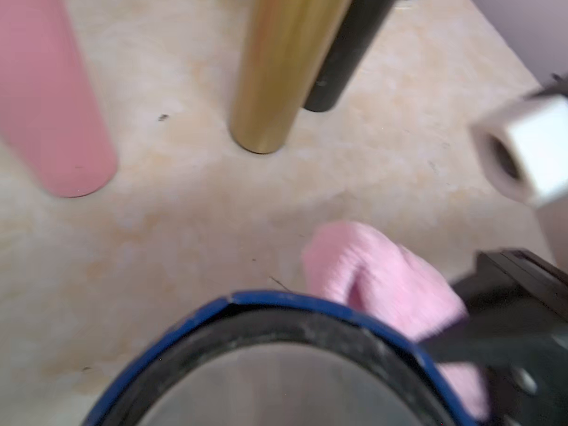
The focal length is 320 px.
Work out how far the spot at pixel (297,61) is from the camera's viewpoint.
[a] 41 cm [b] 21 cm
Answer: [b] 21 cm
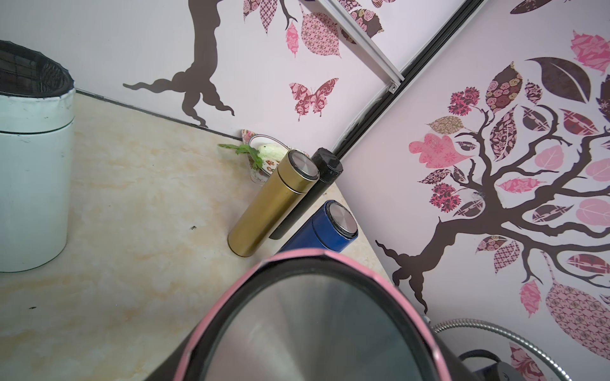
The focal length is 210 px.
Work out how far the spot at pixel (555,212) is from the camera's viewpoint.
[a] 51 cm [b] 17 cm [c] 29 cm
Answer: [a] 51 cm
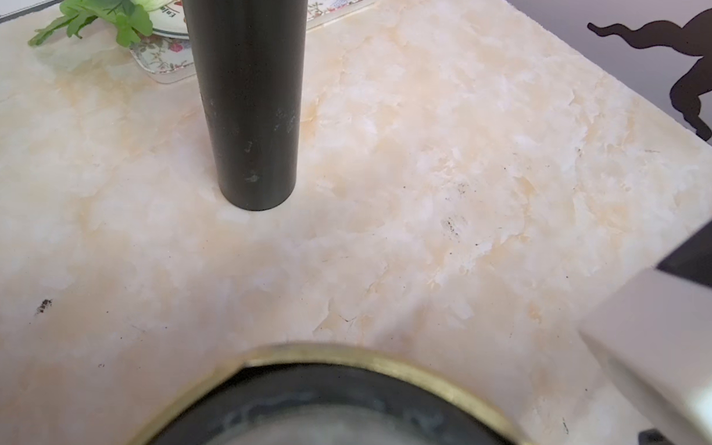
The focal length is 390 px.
Work out how far the spot at pixel (566,185) is from the camera's viewpoint.
[a] 19 cm [b] 9 cm [c] 39 cm [d] 5 cm
Answer: [c] 39 cm
